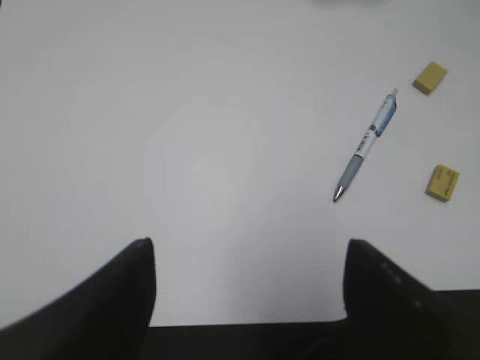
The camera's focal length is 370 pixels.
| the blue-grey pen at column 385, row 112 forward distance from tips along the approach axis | 0.296 metres. |
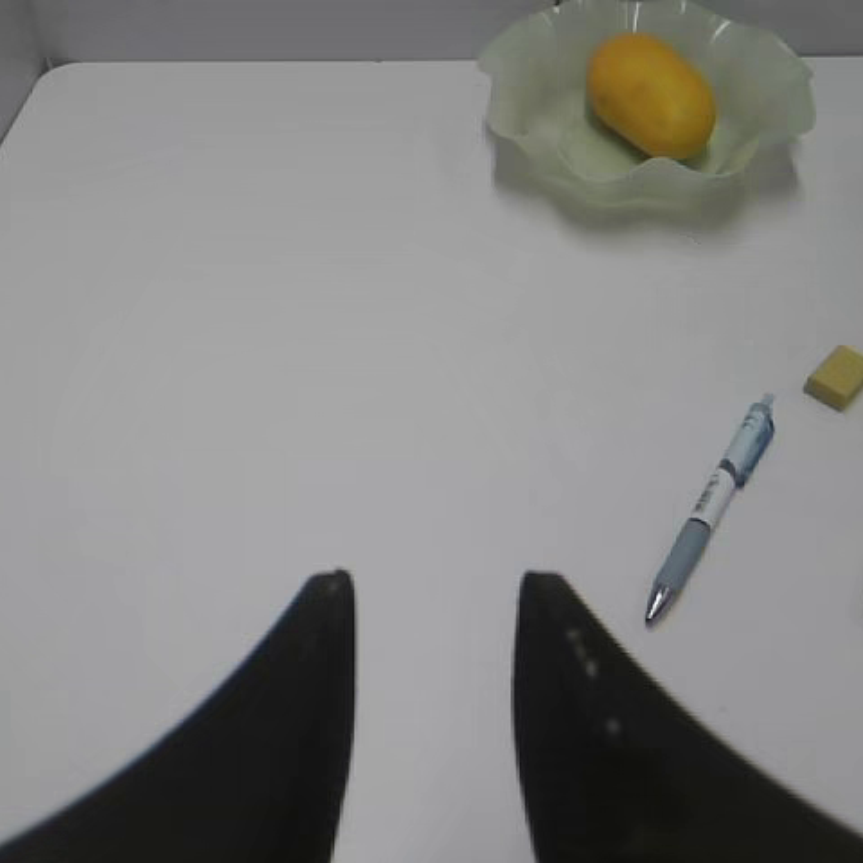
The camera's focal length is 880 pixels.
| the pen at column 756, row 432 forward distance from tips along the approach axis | 0.300 metres. |
